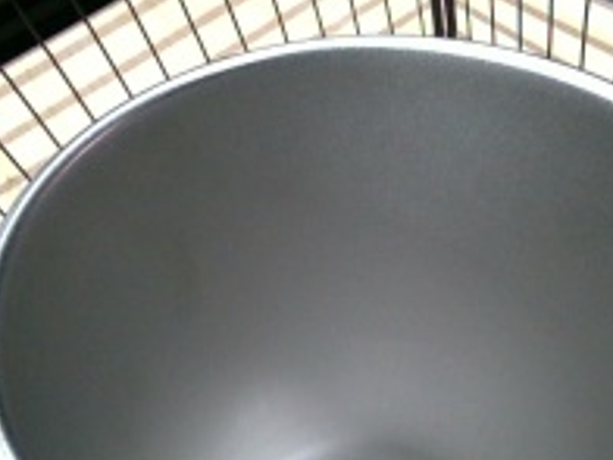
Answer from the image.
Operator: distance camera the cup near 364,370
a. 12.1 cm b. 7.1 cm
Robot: a. 12.1 cm
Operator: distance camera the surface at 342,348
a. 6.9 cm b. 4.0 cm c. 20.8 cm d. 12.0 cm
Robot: d. 12.0 cm
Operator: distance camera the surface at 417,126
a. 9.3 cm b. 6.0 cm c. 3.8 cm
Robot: a. 9.3 cm
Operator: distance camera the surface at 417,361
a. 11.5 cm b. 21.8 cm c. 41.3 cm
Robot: a. 11.5 cm
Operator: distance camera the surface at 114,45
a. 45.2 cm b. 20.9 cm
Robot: a. 45.2 cm
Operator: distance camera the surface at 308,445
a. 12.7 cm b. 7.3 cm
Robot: a. 12.7 cm
